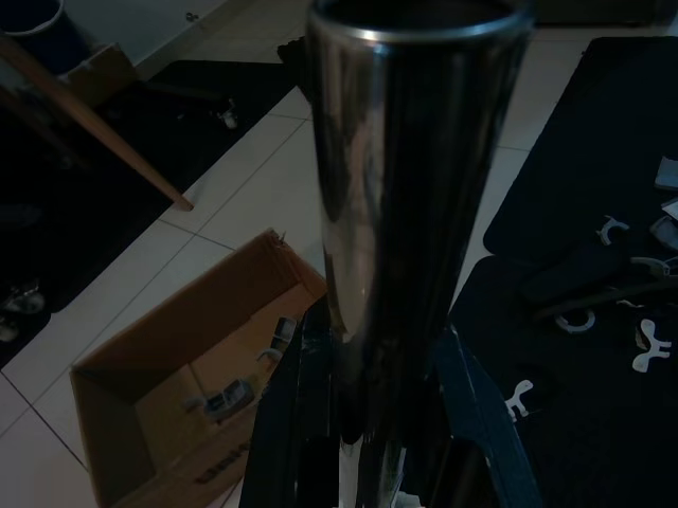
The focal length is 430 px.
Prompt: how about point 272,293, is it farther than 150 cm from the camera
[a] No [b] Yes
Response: a

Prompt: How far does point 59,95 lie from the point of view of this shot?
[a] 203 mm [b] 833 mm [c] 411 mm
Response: b

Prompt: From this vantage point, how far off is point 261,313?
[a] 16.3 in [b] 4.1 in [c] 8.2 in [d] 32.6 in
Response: d

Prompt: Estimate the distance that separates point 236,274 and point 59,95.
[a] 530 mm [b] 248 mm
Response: a

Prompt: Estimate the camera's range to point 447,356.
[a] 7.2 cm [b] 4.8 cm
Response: a

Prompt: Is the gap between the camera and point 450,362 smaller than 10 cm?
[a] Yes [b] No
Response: a

